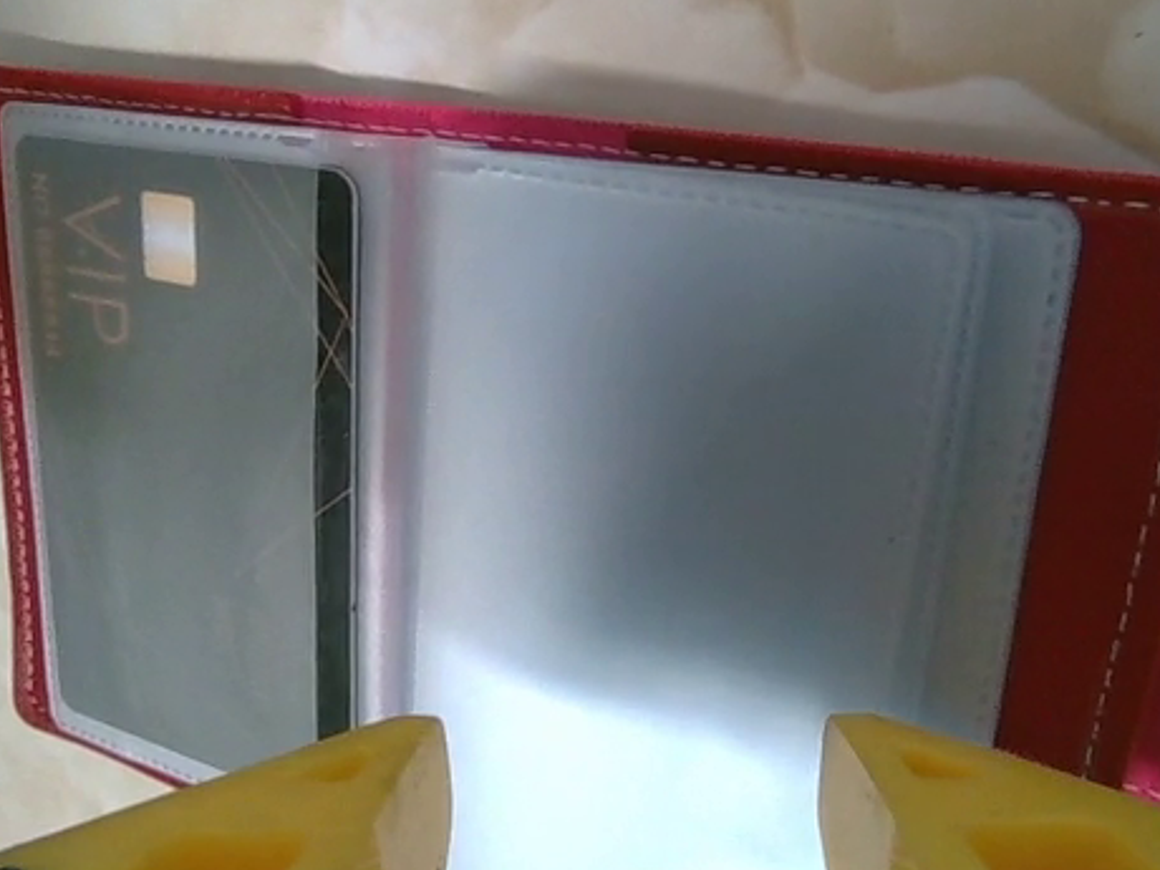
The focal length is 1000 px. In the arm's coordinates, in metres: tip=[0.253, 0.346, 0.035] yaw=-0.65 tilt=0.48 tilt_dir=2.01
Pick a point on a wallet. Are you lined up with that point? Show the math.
Wallet: at (624, 447)
Spot straight below the gripper: (716, 654)
Error right in the image ≈ -0.011 m
Error up in the image ≈ 0.023 m
Image right, in the arm's axes = (cos(yaw), sin(yaw)) = (cos(-0.65), sin(-0.65)) = (0.796, -0.605)
Image up, in the arm's axes = (-sin(yaw), cos(yaw)) = (0.605, 0.796)
Move = error right * image right + error up * image up = -0.011 * (0.796, -0.605) + 0.023 * (0.605, 0.796) = (0.005, 0.025) m
Goal = tip + move = (0.253, 0.346) + (0.005, 0.025) = (0.258, 0.371) m
Distance to move = sqrt(0.005^2 + 0.025^2) = 0.025 m
Lined up (within 0.02 m)? 0.025 >= 0.02, so no
